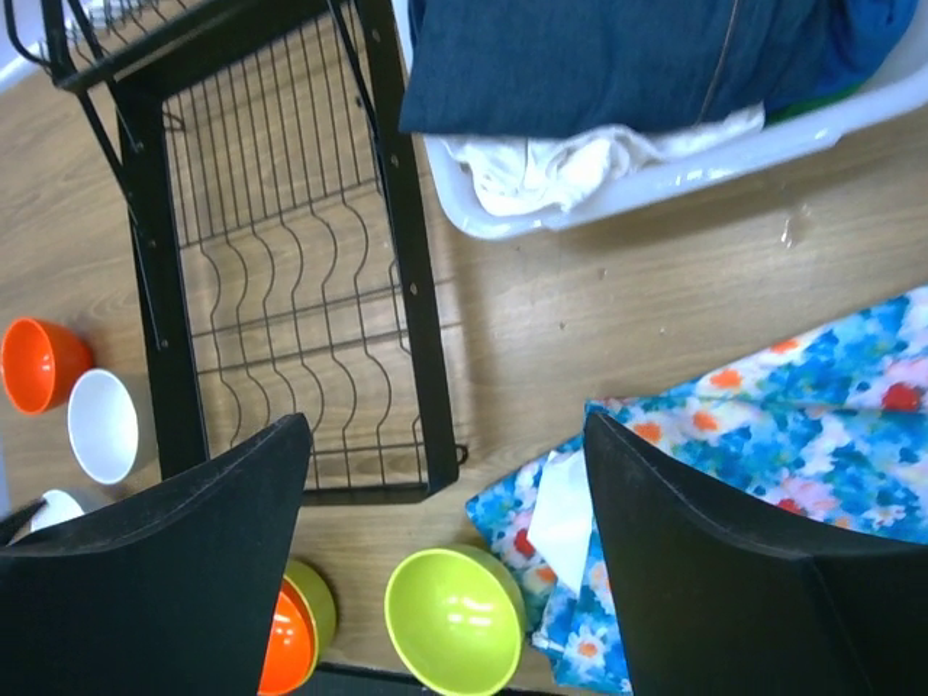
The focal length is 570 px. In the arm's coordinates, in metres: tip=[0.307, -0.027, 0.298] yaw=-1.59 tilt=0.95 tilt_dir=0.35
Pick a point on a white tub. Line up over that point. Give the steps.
White tub: at (896, 90)
Spot straight below the gripper: (638, 372)
Error right in the picture ≈ 0.130 m
Error up in the picture ≈ 0.129 m
Picture right, in the arm's axes = (cos(yaw), sin(yaw)) = (cos(-1.59), sin(-1.59)) = (-0.019, -1.000)
Picture up, in the arm's axes = (-sin(yaw), cos(yaw)) = (1.000, -0.019)
Move = error right × picture right + error up × picture up = 0.130 × (-0.019, -1.000) + 0.129 × (1.000, -0.019) = (0.127, -0.132) m
Target = tip + move = (0.307, -0.027) + (0.127, -0.132) = (0.434, -0.159) m
Length of the move = √(0.127² + (-0.132)²) = 0.183 m
Lined up before the move (within 0.02 m)? 0.183 ≥ 0.02, so no
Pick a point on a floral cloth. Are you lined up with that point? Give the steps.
Floral cloth: at (814, 424)
Spot straight below the gripper: (638, 372)
Error right in the picture ≈ 0.107 m
Error up in the picture ≈ -0.030 m
Picture right, in the arm's axes = (cos(yaw), sin(yaw)) = (cos(-1.59), sin(-1.59)) = (-0.019, -1.000)
Picture up, in the arm's axes = (-sin(yaw), cos(yaw)) = (1.000, -0.019)
Move = error right × picture right + error up × picture up = 0.107 × (-0.019, -1.000) + (-0.030) × (1.000, -0.019) = (-0.032, -0.106) m
Target = tip + move = (0.307, -0.027) + (-0.032, -0.106) = (0.275, -0.133) m
Length of the move = √((-0.032)² + (-0.106)²) = 0.111 m
Lined up (within 0.02 m)? 0.111 ≥ 0.02, so no
